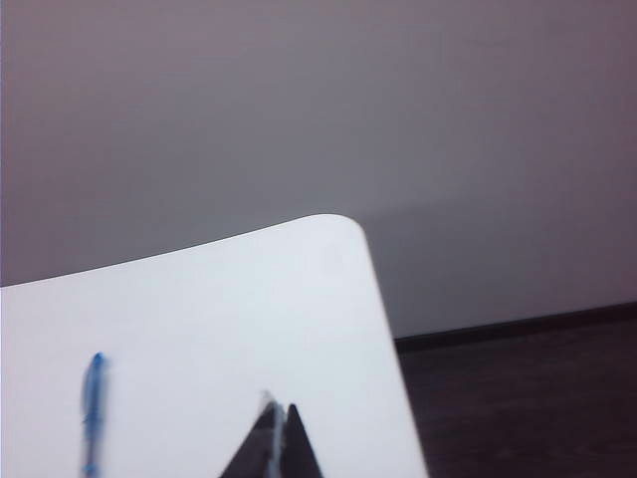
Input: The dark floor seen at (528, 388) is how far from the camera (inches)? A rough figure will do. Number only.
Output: 45
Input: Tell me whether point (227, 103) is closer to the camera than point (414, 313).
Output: yes
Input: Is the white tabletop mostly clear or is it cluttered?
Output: Mostly clear
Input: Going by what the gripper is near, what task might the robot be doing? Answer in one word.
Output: Grasping
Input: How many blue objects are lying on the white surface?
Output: Just one
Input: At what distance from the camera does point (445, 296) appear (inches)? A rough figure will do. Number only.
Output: 41
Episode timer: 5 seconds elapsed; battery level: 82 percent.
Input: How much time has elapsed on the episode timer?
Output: 5 seconds
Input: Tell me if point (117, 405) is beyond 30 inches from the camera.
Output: no
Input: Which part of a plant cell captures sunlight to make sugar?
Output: The chloroplast
